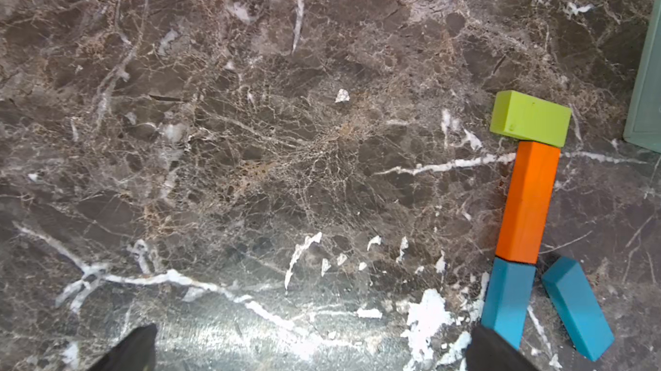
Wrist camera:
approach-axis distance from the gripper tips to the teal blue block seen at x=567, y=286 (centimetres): 13.7
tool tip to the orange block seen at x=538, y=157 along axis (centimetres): 16.7
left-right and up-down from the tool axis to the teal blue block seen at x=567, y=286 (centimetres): right: 21.3, then down: 12.2
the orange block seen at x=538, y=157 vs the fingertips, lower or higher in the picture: higher
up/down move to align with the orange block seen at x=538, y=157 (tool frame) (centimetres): down: 2.4
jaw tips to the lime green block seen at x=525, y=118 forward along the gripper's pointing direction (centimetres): 17.4
